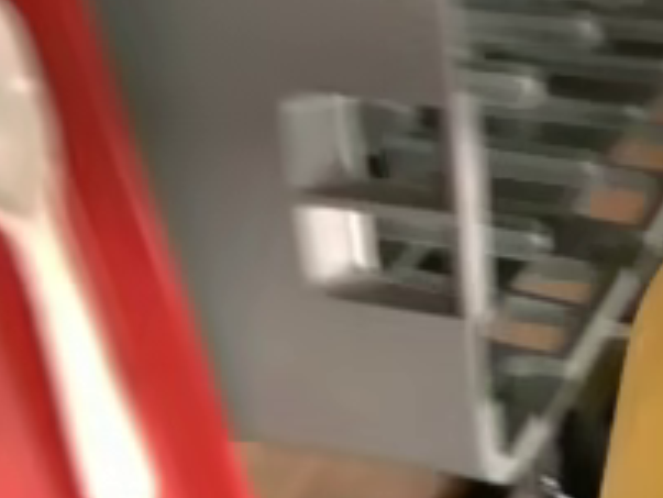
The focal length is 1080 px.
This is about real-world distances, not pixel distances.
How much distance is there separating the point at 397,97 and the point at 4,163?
3.43 inches

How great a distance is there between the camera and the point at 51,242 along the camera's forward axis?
0.894 ft

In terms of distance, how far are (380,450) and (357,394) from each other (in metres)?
0.021

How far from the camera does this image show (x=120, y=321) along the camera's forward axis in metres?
0.311

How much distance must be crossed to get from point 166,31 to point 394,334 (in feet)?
0.321

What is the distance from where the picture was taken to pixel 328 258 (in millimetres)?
301

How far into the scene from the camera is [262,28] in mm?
268

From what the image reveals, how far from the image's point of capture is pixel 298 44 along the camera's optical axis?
0.266m

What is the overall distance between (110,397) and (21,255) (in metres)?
0.051

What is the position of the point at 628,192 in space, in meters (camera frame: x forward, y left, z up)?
(0.456, -0.129, 0.025)

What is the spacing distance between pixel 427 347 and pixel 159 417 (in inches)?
3.37

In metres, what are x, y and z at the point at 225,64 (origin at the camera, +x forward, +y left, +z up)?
(0.279, 0.024, 0.046)

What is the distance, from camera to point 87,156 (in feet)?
0.933

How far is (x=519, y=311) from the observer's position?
38.4 cm

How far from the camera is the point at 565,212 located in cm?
44.2

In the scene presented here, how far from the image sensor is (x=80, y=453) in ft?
0.981

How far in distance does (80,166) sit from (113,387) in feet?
0.196

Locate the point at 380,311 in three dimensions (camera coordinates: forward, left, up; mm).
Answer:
(297, -14, -17)
